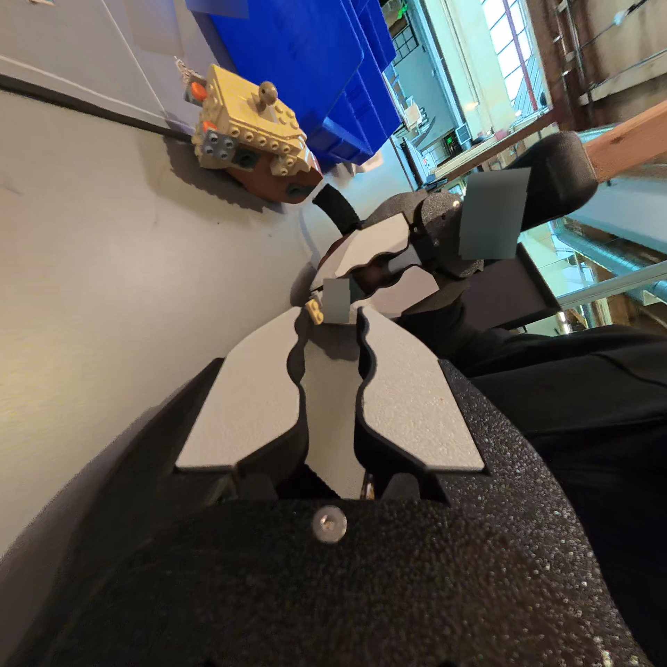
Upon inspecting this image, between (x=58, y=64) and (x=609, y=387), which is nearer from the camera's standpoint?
(x=58, y=64)

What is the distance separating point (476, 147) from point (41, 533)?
605.4cm

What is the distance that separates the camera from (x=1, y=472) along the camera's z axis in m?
0.073

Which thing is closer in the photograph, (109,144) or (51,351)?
(51,351)

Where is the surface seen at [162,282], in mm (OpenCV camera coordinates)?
(-78, -23, 128)

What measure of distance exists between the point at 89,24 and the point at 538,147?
23.9 cm

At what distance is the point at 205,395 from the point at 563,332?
20.808 feet

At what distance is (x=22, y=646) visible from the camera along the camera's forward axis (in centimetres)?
6.6

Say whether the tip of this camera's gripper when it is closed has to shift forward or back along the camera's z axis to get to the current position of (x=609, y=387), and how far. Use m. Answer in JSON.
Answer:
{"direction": "forward", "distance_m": 0.107}

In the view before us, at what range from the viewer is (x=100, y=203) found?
4.59 inches

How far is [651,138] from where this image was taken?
1.192 meters

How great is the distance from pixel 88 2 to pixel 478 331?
1.565 feet

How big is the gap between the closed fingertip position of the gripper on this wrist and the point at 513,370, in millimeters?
286

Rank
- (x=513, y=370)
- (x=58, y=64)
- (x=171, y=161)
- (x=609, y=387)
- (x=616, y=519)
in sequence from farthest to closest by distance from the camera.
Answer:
(x=513, y=370)
(x=609, y=387)
(x=616, y=519)
(x=171, y=161)
(x=58, y=64)

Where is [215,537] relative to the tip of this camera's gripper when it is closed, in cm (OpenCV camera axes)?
(-1.9, 4.5, -9.6)

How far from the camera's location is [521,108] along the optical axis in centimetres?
470.9

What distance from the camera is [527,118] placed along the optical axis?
454.7cm

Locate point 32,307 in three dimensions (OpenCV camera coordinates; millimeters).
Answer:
(-95, -8, 88)

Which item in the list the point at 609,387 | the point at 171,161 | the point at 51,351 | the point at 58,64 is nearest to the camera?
the point at 51,351

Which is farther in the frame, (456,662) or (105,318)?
(105,318)

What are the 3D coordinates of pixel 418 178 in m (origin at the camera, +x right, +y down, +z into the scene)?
(1.272, -2.318, 4.172)

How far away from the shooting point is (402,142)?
4.040m

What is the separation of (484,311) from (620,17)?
15.847 ft

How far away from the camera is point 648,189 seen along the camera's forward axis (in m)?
3.109

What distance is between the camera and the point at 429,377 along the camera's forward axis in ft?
0.284

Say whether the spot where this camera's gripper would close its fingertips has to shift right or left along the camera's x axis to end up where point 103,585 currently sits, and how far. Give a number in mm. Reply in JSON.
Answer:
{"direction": "left", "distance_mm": 34}

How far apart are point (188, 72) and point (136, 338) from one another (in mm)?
198
